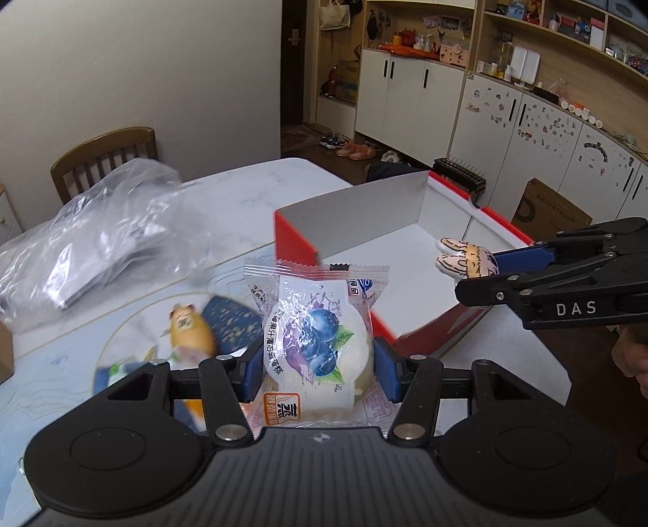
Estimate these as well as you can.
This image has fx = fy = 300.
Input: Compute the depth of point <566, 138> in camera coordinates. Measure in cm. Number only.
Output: 112.8
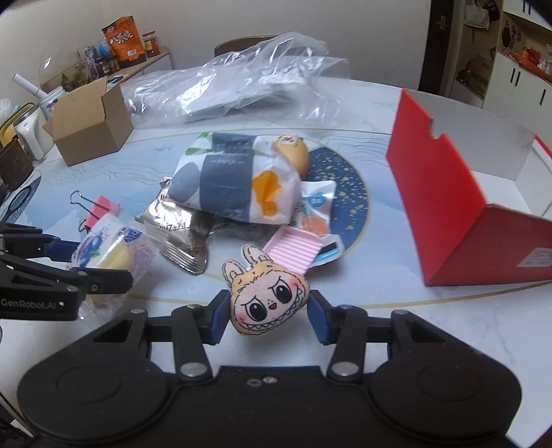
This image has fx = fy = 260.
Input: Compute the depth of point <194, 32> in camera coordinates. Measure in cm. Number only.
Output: 100.9
